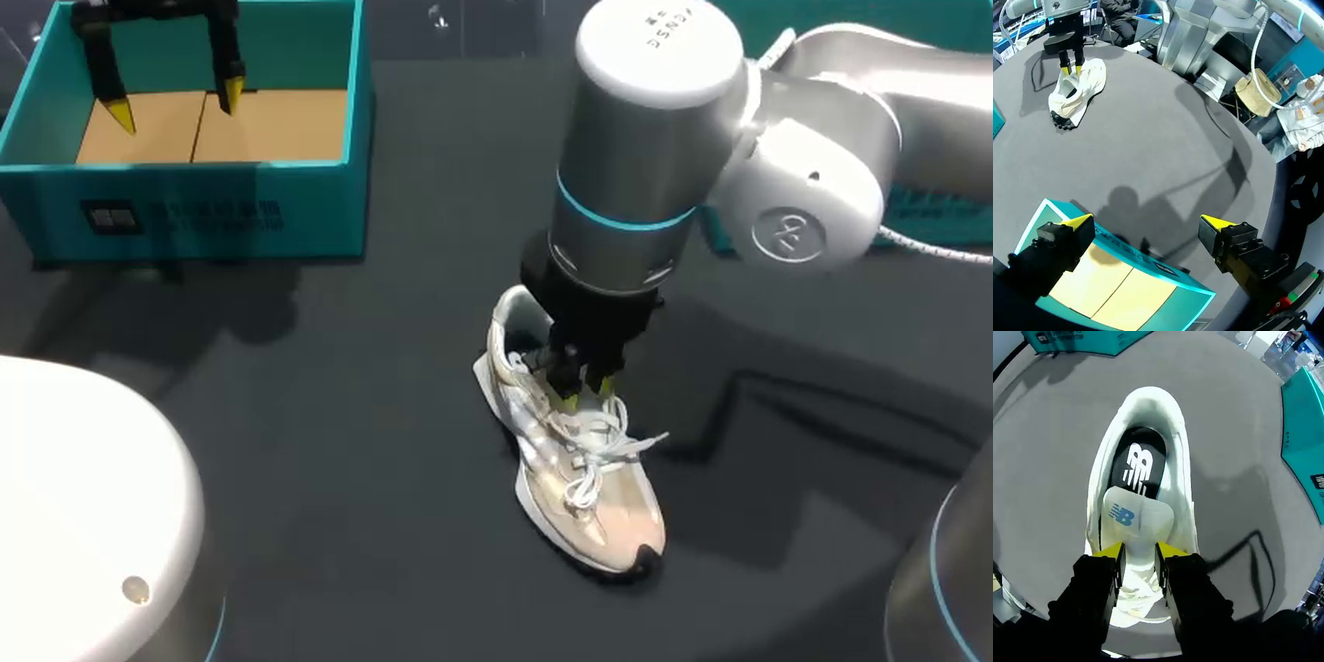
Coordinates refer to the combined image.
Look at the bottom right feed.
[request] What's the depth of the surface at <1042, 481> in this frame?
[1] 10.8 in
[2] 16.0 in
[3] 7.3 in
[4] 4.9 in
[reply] 3
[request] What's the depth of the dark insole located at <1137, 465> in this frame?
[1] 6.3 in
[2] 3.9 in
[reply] 1
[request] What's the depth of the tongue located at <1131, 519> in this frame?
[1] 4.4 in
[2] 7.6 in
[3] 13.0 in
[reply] 1
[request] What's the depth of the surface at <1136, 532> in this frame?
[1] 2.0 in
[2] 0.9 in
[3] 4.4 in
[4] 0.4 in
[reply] 3
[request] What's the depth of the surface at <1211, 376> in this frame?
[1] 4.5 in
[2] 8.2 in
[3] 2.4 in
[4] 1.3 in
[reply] 2
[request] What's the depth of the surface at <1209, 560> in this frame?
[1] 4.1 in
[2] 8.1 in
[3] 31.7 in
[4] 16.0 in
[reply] 2
